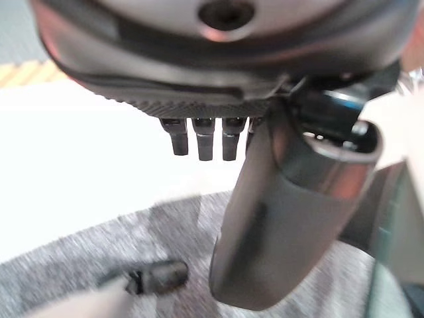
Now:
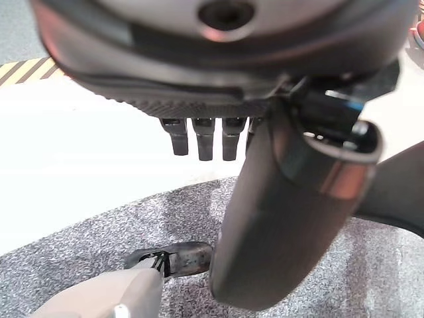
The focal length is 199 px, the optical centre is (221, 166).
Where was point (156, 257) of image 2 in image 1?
[129, 278]
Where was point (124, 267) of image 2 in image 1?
[97, 287]
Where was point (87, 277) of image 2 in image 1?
[59, 297]
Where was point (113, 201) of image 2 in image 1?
[89, 219]
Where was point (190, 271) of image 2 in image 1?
[164, 291]
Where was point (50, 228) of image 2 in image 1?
[22, 247]
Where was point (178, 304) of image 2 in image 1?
out of view
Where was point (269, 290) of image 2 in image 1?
on the gripper
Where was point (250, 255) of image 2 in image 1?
on the gripper
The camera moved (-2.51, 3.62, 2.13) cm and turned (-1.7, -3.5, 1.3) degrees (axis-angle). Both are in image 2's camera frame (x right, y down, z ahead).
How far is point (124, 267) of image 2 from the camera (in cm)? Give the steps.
Match in image 1: (97, 287)
Lens distortion: small
Corrected for the turn = (97, 287) rotated by (1.7, 3.5, -1.3) degrees = (118, 278)
Shift in y = 278 − 267 = 11 px
Pixels from centre = 278 − 166 = 112 px
Depth = (focal length × move down − pixels from centre × move ahead) ÷ shift = (199 × 3.62 − 112 × 2.13) ÷ 11 = (720.38 − 238.56) ÷ 11 = 481.82 ÷ 11 = 43.8 cm
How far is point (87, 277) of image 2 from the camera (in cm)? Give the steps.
Match in image 1: (59, 297)
Lens distortion: small
Corrected for the turn = (59, 297) rotated by (1.7, 3.5, -1.3) degrees = (84, 286)
Shift in y = 286 − 277 = 9 px, too small to triangulate
Estimated depth ≈ 41.5 cm
